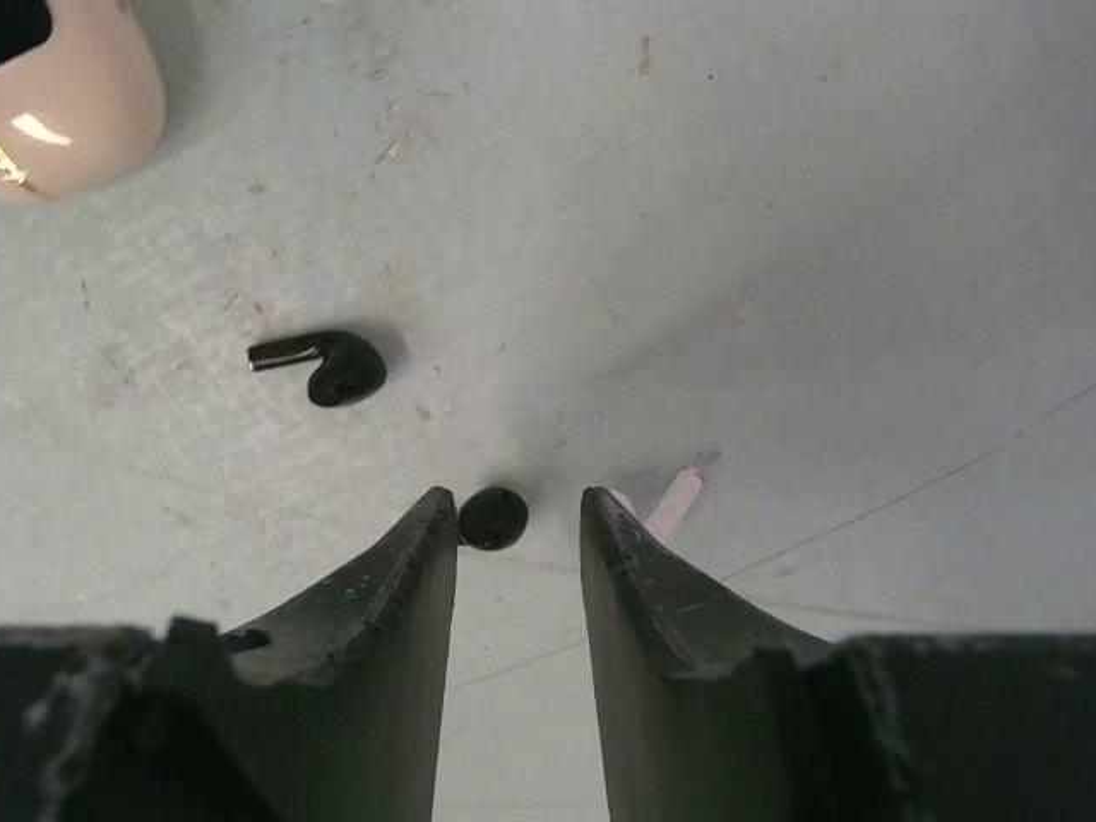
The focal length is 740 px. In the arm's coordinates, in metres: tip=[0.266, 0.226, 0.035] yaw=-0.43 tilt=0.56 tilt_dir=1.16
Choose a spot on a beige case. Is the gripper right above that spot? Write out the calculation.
Beige case: at (40, 124)
Going straight down, the gripper lands at: (517, 448)
Gap right in the picture: about -0.085 m
Gap up in the picture: about 0.072 m
Picture right, in the arm's axes = (cos(yaw), sin(yaw)) = (cos(-0.43), sin(-0.43)) = (0.909, -0.417)
Picture up, in the arm's axes = (-sin(yaw), cos(yaw)) = (0.417, 0.909)
Move = gap right * picture right + gap up * picture up = -0.085 * (0.909, -0.417) + 0.072 * (0.417, 0.909) = (-0.047, 0.101) m
Target = tip + move = (0.266, 0.226) + (-0.047, 0.101) = (0.219, 0.327) m
Distance to move = sqrt((-0.047)^2 + 0.101^2) = 0.111 m
Lined up (within 0.02 m)? 0.111 >= 0.02, so no
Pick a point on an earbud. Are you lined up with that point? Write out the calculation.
Earbud: at (348, 377)
Going straight down, the gripper lands at: (517, 448)
Gap right in the picture: about -0.036 m
Gap up in the picture: about 0.021 m
Picture right, in the arm's axes = (cos(yaw), sin(yaw)) = (cos(-0.43), sin(-0.43)) = (0.909, -0.417)
Picture up, in the arm's axes = (-sin(yaw), cos(yaw)) = (0.417, 0.909)
Move = gap right * picture right + gap up * picture up = -0.036 * (0.909, -0.417) + 0.021 * (0.417, 0.909) = (-0.024, 0.034) m
Target = tip + move = (0.266, 0.226) + (-0.024, 0.034) = (0.242, 0.260) m
Distance to move = sqrt((-0.024)^2 + 0.034^2) = 0.042 m
Lined up (within 0.02 m)? 0.042 >= 0.02, so no
